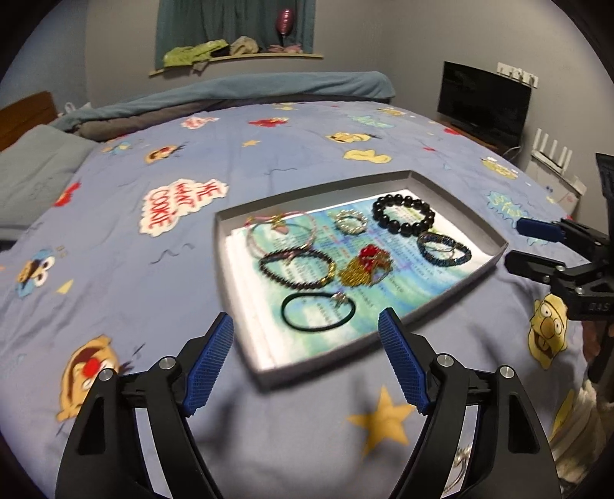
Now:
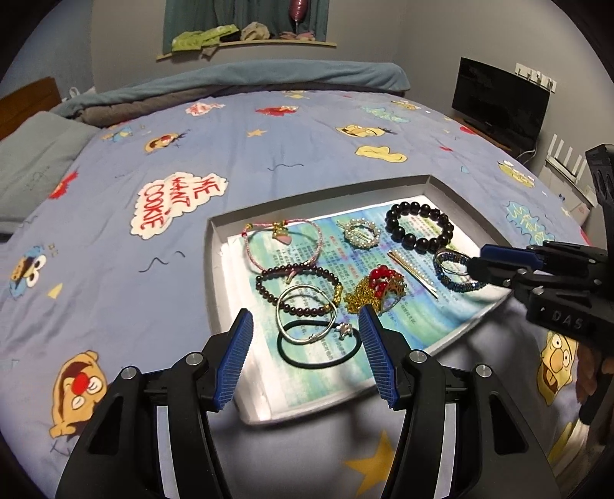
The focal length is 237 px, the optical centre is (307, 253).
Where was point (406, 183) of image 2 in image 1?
[390, 178]
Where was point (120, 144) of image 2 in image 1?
[120, 157]
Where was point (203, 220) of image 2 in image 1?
[209, 216]
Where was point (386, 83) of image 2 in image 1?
[371, 92]
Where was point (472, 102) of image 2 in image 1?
[457, 105]
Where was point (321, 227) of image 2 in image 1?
[315, 218]
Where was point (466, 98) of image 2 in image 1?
[451, 101]
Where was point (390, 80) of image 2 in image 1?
[376, 88]
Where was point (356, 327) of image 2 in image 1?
[350, 297]
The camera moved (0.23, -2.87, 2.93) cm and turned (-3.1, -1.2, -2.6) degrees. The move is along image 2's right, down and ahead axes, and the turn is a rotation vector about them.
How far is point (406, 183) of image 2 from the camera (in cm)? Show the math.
Same point in image 1: (390, 178)
Lens distortion: too large to triangulate
Depth by eye ≈ 28.6 cm
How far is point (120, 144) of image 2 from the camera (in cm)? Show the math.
Same point in image 1: (120, 157)
Lens distortion: too large to triangulate
Depth by eye ≈ 46.6 cm
